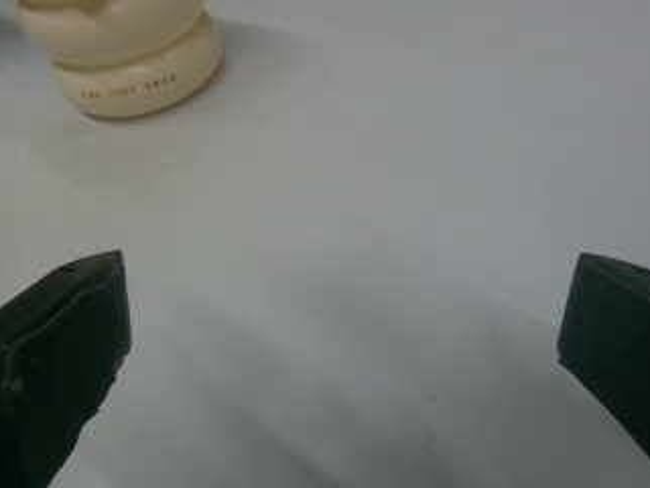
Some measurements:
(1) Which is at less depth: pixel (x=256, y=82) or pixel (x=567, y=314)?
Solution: pixel (x=567, y=314)
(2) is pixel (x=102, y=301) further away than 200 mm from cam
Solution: no
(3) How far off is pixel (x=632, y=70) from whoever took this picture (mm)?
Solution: 229
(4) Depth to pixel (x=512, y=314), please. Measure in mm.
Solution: 150
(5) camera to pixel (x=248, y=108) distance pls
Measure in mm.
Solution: 246
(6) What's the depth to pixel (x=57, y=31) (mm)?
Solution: 206
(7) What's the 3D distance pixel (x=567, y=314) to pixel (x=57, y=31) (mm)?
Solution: 243
